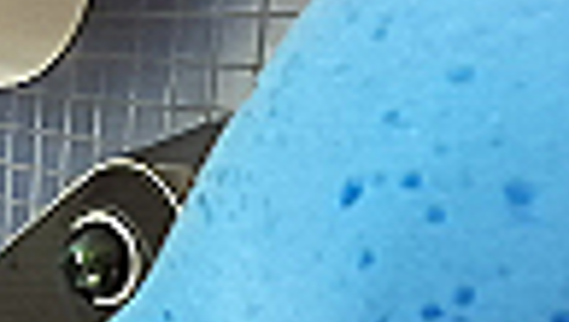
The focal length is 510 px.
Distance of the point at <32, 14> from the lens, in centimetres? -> approx. 58.5 cm
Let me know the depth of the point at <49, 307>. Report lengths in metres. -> approx. 0.299 m
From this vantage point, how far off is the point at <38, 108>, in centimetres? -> approx. 64.5 cm
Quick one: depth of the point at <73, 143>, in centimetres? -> approx. 62.8 cm
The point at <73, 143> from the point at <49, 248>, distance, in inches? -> approx. 14.1 in
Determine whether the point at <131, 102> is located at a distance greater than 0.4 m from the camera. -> yes
